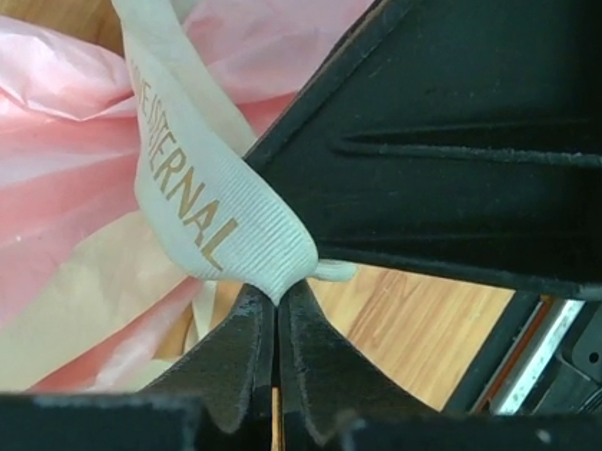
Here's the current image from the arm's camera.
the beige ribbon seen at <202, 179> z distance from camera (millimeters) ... 130
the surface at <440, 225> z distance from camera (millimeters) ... 119
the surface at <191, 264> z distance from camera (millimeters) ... 134
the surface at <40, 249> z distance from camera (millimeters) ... 251
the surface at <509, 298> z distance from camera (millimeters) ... 338
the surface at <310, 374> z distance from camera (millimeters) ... 85
